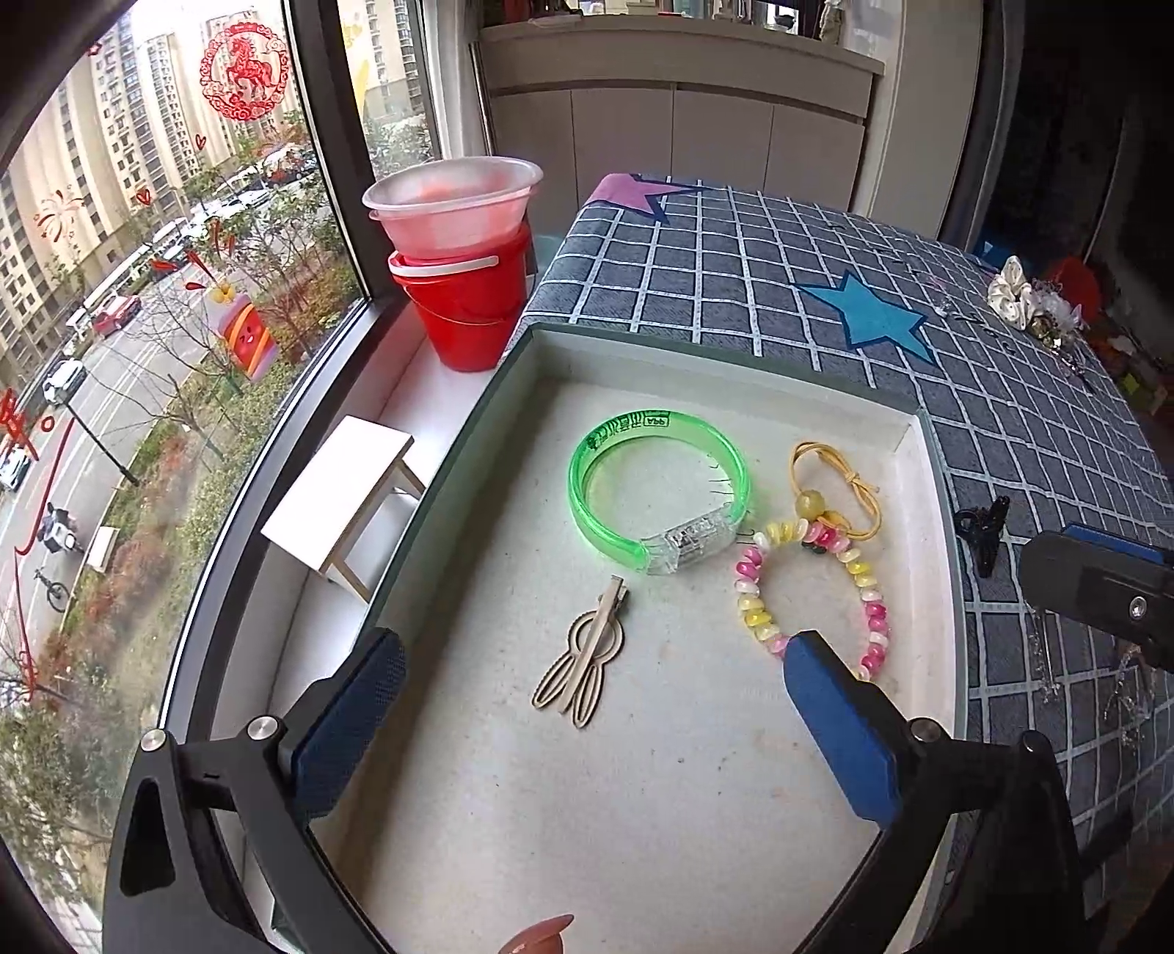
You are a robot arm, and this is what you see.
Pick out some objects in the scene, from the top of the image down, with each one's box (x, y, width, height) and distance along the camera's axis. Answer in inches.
pink plastic basin: [362, 156, 181, 106]; 27.7 in
red bucket: [388, 223, 143, 148]; 36.4 in
white tray: [335, 326, 630, 628]; 4.9 in
green plastic bracelet: [568, 409, 183, 166]; 6.5 in
small white stool: [261, 417, 165, 185]; 26.8 in
yellow hair tie: [790, 441, 93, 100]; 6.9 in

